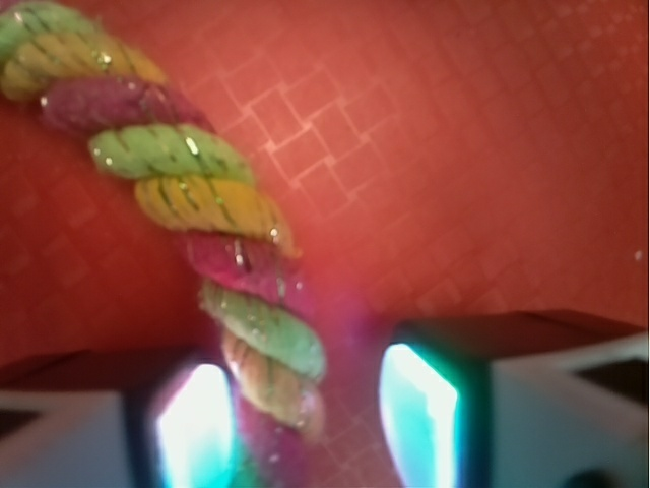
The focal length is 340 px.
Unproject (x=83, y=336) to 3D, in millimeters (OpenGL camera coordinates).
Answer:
(-46, -18, -65)

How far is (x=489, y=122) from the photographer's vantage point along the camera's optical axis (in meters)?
0.075

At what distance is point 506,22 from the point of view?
7.2cm

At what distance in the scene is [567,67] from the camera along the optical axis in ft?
0.248

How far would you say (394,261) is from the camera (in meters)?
0.075

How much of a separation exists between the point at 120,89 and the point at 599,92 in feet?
0.362

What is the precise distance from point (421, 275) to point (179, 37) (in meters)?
0.071

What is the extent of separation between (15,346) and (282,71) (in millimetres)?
79

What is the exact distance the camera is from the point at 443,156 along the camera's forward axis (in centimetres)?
7.4

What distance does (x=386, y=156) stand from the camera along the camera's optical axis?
0.073 meters

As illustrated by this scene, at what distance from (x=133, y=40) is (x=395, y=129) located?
0.056m

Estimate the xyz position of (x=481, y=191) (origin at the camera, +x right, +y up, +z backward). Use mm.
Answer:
(40, 13, -76)

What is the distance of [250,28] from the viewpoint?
65mm

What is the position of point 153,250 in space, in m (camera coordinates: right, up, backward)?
(-0.031, 0.000, -0.065)

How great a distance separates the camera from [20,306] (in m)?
0.064

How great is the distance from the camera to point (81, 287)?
65 mm

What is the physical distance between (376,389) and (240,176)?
0.055m

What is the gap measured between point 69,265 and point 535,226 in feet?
0.341
